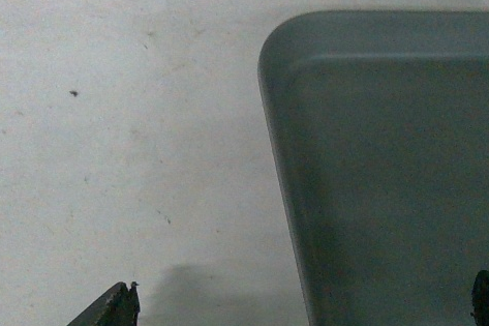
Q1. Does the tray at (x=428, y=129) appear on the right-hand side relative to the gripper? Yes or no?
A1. Yes.

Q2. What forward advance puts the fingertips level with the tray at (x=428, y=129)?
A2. 0.075 meters.

